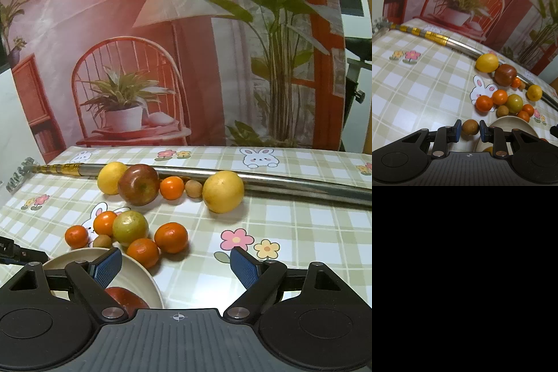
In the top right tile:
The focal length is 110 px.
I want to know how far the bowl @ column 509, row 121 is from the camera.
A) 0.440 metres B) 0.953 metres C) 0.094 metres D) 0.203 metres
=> D)
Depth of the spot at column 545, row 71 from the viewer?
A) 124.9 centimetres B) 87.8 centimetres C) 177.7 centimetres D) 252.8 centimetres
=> B)
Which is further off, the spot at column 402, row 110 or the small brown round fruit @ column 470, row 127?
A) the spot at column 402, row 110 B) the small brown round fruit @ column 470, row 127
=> A)
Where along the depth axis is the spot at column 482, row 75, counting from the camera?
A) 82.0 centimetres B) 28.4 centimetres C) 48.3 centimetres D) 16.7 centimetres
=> B)
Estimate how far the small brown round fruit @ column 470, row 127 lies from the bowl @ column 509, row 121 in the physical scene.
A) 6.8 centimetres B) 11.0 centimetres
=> B)
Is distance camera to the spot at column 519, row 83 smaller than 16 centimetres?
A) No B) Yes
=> A)
